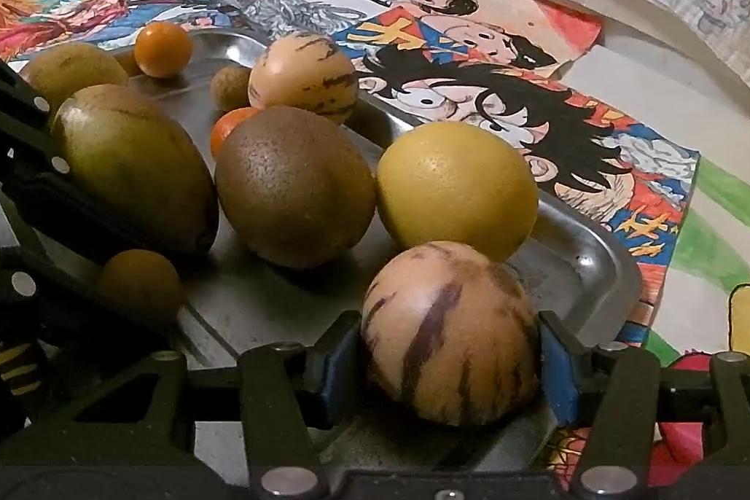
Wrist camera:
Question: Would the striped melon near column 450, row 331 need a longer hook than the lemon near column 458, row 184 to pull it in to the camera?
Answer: No.

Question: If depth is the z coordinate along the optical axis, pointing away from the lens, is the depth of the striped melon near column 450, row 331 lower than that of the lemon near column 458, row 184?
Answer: Yes.

